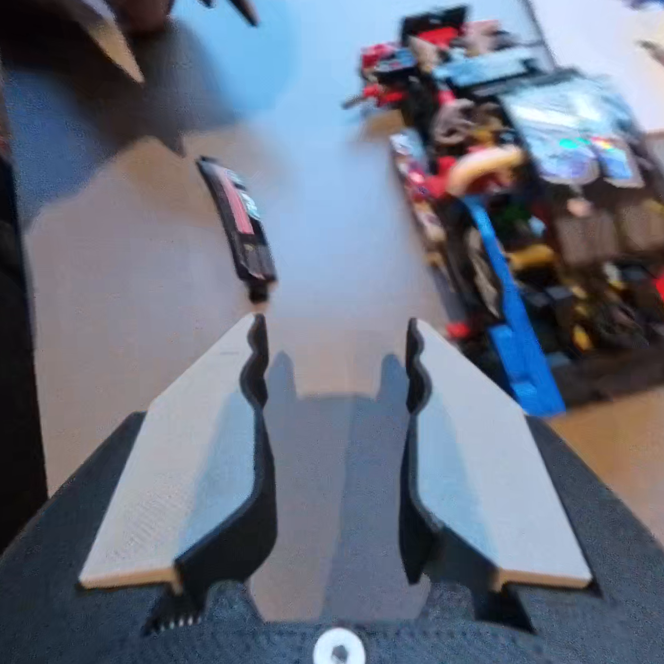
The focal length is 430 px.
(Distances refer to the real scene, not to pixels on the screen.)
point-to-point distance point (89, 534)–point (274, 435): 14.8 cm
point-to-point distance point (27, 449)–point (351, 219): 22.7 cm
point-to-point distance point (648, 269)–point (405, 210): 12.8 cm
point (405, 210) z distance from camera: 25.7 cm
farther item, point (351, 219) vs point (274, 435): point (351, 219)
